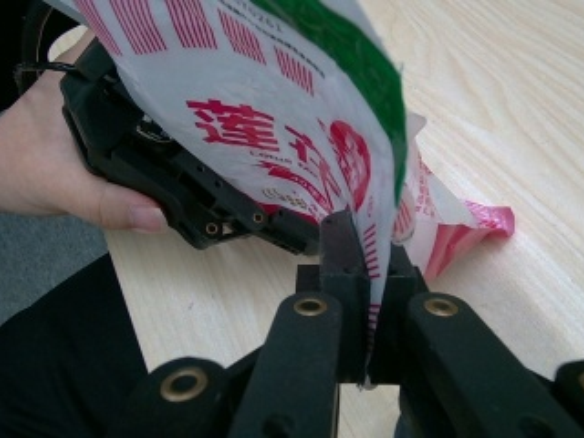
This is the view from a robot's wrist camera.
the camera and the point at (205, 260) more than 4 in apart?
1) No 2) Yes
2)
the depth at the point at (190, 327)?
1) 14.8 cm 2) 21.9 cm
2)
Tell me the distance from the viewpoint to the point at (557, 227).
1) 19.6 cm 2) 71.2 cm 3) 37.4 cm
1)
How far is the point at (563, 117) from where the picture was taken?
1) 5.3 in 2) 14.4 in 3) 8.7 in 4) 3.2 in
3)
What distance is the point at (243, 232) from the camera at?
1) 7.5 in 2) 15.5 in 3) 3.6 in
1)
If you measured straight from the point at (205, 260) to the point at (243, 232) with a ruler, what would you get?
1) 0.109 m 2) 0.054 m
2)
